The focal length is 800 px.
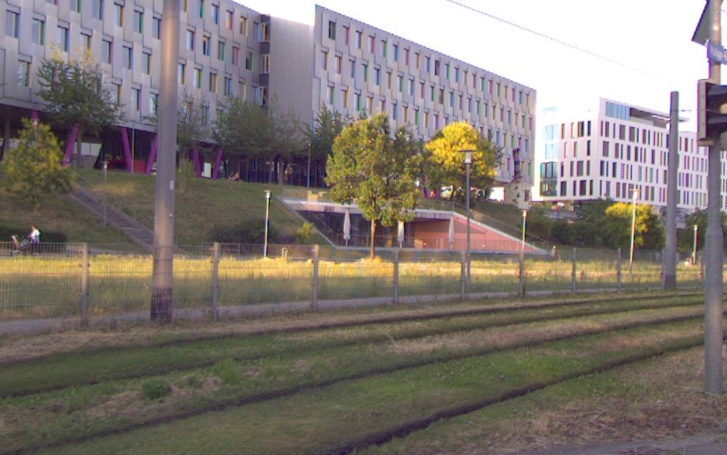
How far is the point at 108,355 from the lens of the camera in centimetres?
858

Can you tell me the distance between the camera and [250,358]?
884cm

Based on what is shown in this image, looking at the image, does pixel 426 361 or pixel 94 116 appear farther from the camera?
pixel 94 116

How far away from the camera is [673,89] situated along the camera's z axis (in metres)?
27.4

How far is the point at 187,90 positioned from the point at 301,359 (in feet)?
223

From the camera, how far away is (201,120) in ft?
243

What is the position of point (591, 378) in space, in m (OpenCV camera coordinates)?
(2.31, 1.49, 8.47)

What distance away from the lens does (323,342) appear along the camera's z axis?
10135 millimetres

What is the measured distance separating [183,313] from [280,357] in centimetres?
474

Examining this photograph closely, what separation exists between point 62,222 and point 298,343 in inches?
1806

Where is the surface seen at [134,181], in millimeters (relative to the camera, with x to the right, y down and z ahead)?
(-18417, -3557, 62862)

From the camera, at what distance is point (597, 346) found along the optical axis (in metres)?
10.9

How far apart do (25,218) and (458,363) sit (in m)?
47.2

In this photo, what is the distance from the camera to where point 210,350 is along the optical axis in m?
9.27

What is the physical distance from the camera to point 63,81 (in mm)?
64199

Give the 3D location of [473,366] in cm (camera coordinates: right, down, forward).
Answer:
(117, 144, 882)

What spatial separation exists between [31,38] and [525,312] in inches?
2450

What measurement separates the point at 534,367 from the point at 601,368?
2.61 feet

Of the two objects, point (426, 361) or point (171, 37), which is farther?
point (171, 37)

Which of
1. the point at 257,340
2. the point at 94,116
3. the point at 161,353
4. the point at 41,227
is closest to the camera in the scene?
the point at 161,353

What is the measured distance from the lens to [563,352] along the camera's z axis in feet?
33.5

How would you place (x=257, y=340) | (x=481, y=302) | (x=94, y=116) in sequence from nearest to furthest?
(x=257, y=340), (x=481, y=302), (x=94, y=116)
